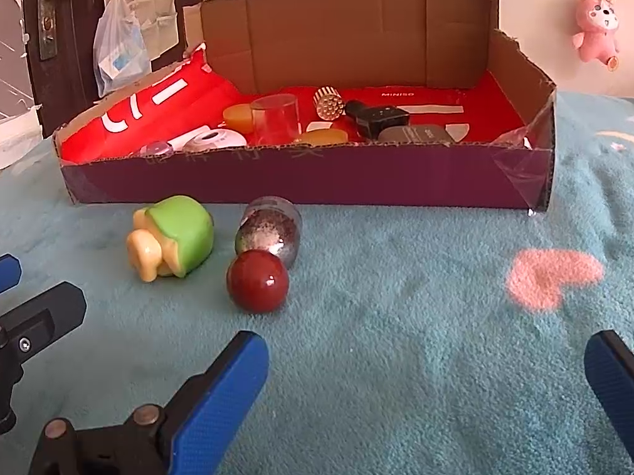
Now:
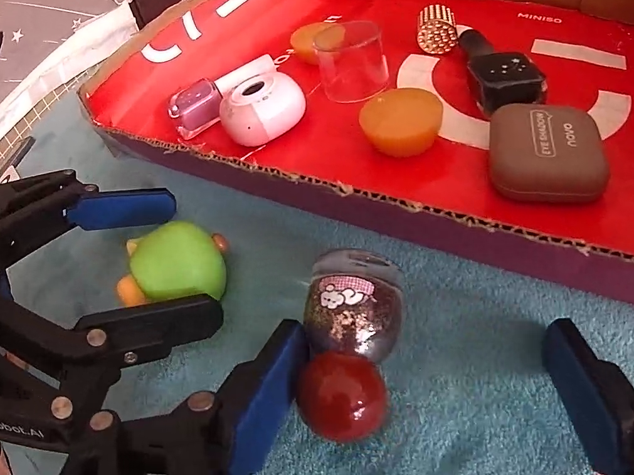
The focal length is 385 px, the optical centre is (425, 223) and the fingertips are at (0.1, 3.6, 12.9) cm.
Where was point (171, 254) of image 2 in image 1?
[180, 208]
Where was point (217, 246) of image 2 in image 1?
[205, 215]
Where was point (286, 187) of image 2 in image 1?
[248, 163]
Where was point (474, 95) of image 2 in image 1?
[363, 135]
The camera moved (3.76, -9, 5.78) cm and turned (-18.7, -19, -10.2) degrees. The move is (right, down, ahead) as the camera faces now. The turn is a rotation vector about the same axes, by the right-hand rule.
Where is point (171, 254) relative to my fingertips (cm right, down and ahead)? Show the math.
Match in image 1: (180, 208)
Lens distortion: noticeable, but triangulation still works here
Corrected for the turn = (180, 208) rotated by (18.7, 19, 10.2) degrees = (338, 56)
Parallax in y = 56 - 254 = -198 px
Pixels from centre = 56 - 223 = -167 px
Depth = (focal length * move down - pixels from centre * move ahead) / parallax = (385 * (-9) - (-167) * 5.78) / (-198) = (-3465 - (-965.26)) / (-198) = -2499.74 / (-198) = 12.6 cm
Right of the camera ≈ -9.9 cm
Down from the camera ≈ 1.2 cm
Offset = (right, down, depth) - fingertips = (-9.9, 1.2, 12.6) - (0.1, 3.6, 12.9) = (-10.0, -2.4, -0.3) cm
Is that point where the fingertips would close? no
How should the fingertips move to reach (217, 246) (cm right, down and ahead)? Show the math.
Match in image 1: (205, 215)
Lens distortion: noticeable, but triangulation still works here
Corrected for the turn = (205, 215) rotated by (18.7, 19, 10.2) degrees = (358, 65)
Parallax in y = 65 - 246 = -181 px
Pixels from centre = 65 - 223 = -158 px
Depth = (focal length * move down - pixels from centre * move ahead) / parallax = (385 * (-9) - (-158) * 5.78) / (-181) = (-3465 - (-913.24)) / (-181) = -2551.76 / (-181) = 14.1 cm
Right of the camera ≈ -8.5 cm
Down from the camera ≈ 0.9 cm
Offset = (right, down, depth) - fingertips = (-8.5, 0.9, 14.1) - (0.1, 3.6, 12.9) = (-8.6, -2.7, 1.2) cm
Is that point where the fingertips would close? no
